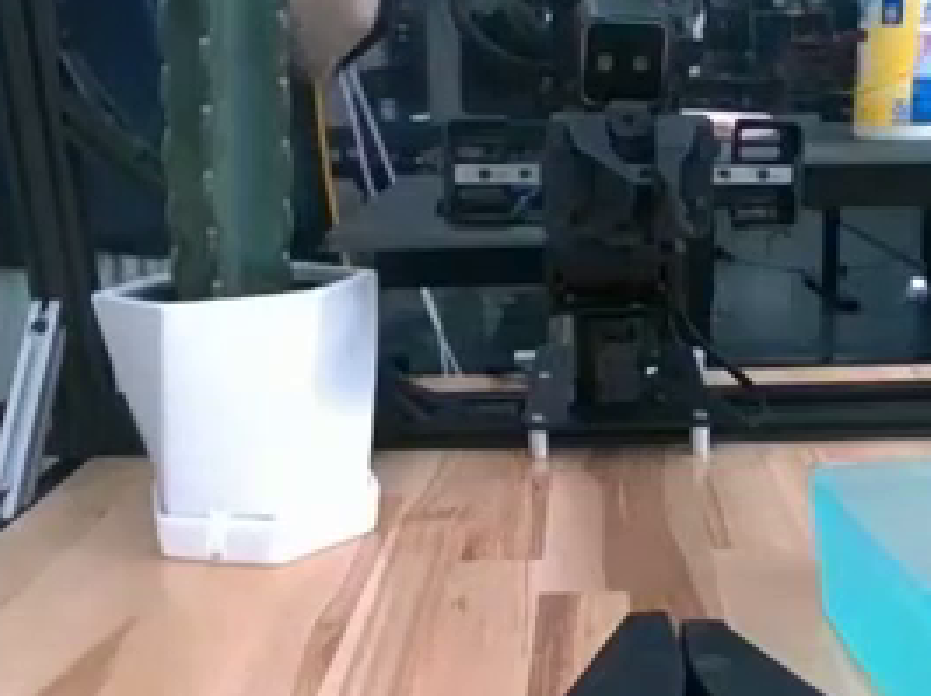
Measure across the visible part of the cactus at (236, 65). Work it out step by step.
Actual size ≈ 6.0 cm
Endpoints: (164, 67), (286, 64)
Size in pixels = √((286 − 164)² + (67 − 64)²) = 122 px
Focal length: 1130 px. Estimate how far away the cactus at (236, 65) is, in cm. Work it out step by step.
Distance from the camera = focal length × actual size / size in pixels = 1130 × 6.0 / 122 = 55.6 cm
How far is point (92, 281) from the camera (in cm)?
74.4
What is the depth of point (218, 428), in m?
0.58
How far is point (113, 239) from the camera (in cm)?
76.0
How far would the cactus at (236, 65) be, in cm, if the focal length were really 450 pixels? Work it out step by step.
Distance from the camera = focal length × actual size / size in pixels = 450 × 6.0 / 122 = 22.1 cm
